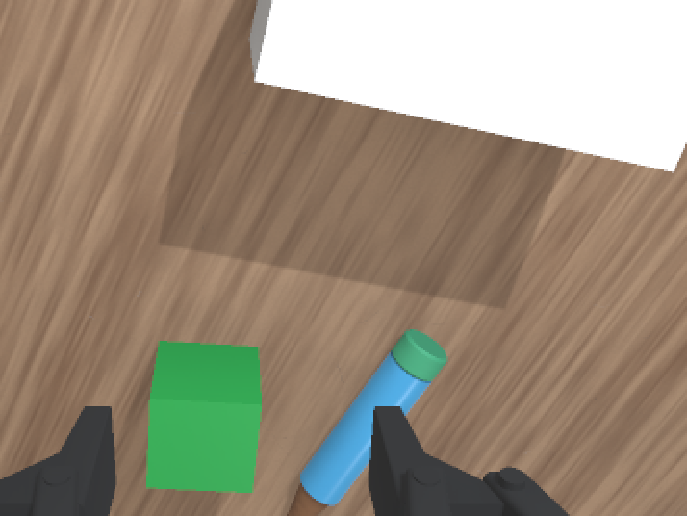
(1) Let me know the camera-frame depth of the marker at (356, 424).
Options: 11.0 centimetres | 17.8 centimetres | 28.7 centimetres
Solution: 28.7 centimetres
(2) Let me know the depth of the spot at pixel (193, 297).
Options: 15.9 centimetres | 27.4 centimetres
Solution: 27.4 centimetres
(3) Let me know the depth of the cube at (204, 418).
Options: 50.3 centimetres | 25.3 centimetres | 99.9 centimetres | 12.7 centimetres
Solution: 25.3 centimetres
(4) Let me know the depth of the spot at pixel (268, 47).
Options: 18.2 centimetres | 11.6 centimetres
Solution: 18.2 centimetres
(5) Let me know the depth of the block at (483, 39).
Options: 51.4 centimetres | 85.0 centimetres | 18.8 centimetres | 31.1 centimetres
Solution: 18.8 centimetres
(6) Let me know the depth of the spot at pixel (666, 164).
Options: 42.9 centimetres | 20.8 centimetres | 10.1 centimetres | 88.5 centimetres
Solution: 20.8 centimetres
